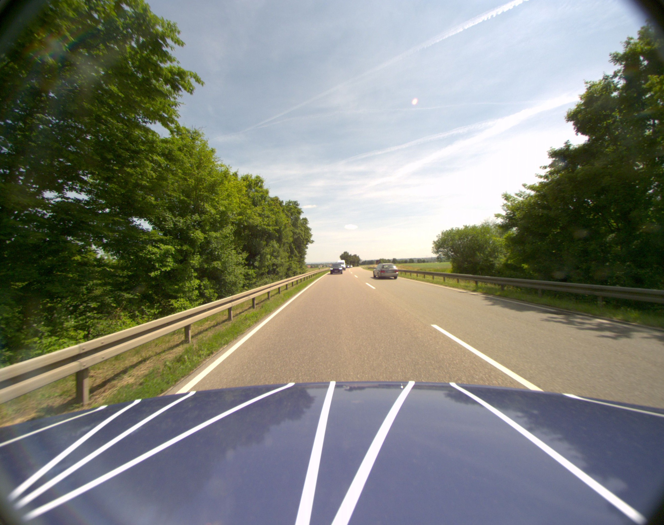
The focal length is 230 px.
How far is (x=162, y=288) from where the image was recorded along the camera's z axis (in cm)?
904

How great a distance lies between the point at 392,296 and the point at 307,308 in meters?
4.43

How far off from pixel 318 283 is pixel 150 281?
13.0 m

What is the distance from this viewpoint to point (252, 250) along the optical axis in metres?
14.5

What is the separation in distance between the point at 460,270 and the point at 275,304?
34400 millimetres

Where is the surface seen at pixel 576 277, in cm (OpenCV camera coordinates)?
(1033, 51, 992)

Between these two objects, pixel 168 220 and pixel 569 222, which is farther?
pixel 569 222

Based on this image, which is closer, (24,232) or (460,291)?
(24,232)

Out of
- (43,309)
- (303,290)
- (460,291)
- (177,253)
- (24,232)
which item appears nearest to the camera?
(24,232)

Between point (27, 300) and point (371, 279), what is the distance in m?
21.3

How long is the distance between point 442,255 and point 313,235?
65.6ft

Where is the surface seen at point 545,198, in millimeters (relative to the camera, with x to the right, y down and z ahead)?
(9912, -3125, 10875)

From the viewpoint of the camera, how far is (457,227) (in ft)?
109

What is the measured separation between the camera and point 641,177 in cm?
782

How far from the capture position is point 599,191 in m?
8.19

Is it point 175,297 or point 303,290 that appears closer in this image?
point 175,297

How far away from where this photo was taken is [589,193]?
27.5ft

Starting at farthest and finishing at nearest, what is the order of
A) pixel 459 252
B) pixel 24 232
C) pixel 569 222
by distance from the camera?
1. pixel 459 252
2. pixel 569 222
3. pixel 24 232

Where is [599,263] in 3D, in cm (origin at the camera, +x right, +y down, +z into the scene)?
(1036, -7, 907)

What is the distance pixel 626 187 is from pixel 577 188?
1349mm

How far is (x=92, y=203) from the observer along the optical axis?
6122mm

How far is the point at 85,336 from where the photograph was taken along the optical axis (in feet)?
19.7

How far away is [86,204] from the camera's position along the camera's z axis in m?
6.09
